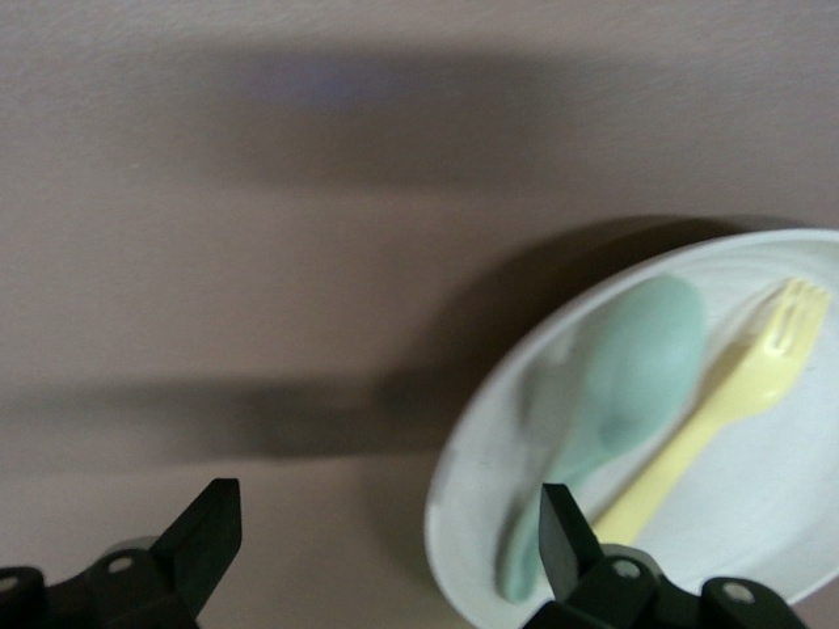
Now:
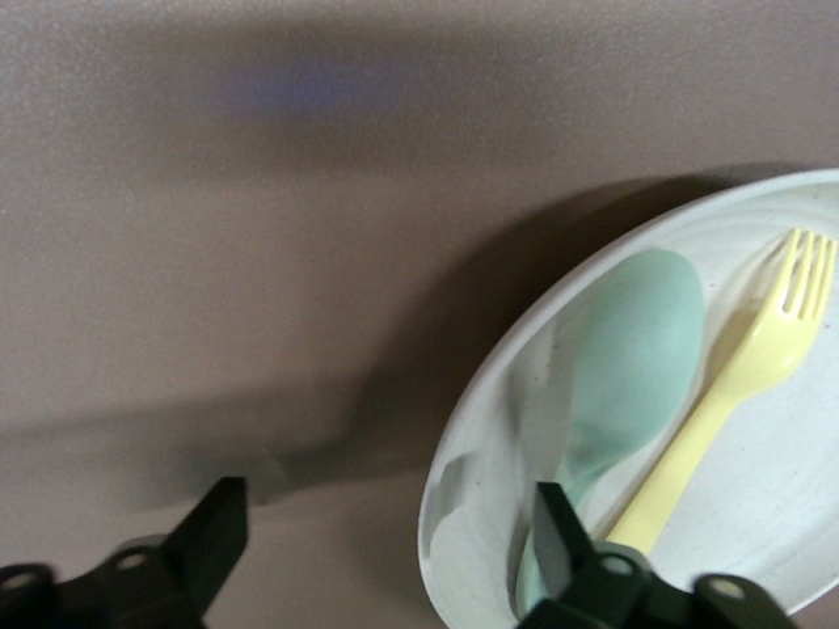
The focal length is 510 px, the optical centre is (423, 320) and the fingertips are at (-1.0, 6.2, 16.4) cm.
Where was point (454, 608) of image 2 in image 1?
[447, 574]
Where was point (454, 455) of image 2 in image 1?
[464, 440]
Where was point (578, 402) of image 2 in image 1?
[583, 403]
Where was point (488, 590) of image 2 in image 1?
[477, 562]
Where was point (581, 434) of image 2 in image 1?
[583, 431]
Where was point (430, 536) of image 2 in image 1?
[436, 509]
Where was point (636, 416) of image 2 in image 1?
[634, 420]
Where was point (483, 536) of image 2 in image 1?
[480, 513]
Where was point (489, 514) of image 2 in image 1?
[489, 493]
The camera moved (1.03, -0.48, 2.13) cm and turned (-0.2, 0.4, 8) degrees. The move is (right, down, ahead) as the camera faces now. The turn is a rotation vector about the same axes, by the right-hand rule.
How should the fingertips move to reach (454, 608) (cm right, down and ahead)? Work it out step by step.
In image 1: (447, 574)
Lens distortion: small
Corrected for the turn = (447, 574) rotated by (0.2, -0.4, -8) degrees = (478, 566)
Disparity in y = 566 - 608 = -42 px
Pixels from centre = 566 - 320 = 246 px
Depth = (focal length * move down - pixels from centre * move ahead) / disparity = (510 * (-0.48) - 246 * 2.13) / (-42) = (-244.8 - 523.98) / (-42) = -768.78 / (-42) = 18.3 cm
Right of the camera: about 1.1 cm
Down from the camera: about 10.5 cm
Offset = (right, down, depth) - fingertips = (1.1, 10.5, 18.3) - (-1.0, 6.2, 16.4) = (2.1, 4.3, 1.9) cm
Between the fingers? no
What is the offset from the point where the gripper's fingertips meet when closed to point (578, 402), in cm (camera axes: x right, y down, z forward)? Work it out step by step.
In image 1: (583, 403)
Lens distortion: small
Corrected for the turn = (583, 403) rotated by (0.2, -0.4, -8) degrees = (589, 378)
Disparity in y = 378 - 402 = -24 px
Pixels from centre = 378 - 320 = 58 px
Depth = (focal length * move down - pixels from centre * move ahead) / disparity = (510 * (-0.48) - 58 * 2.13) / (-24) = (-244.8 - 123.54) / (-24) = -368.34 / (-24) = 15.3 cm
Right of the camera = (x - centre x) * depth / focal length = (578 - 423) * 15.3 / 510 = 4.7 cm
Down from the camera = (y - centre y) * depth / focal length = (402 - 320) * 15.3 / 510 = 2.5 cm
Offset = (right, down, depth) - fingertips = (4.7, 2.5, 15.3) - (-1.0, 6.2, 16.4) = (5.7, -3.7, -1.1) cm
Between the fingers? no
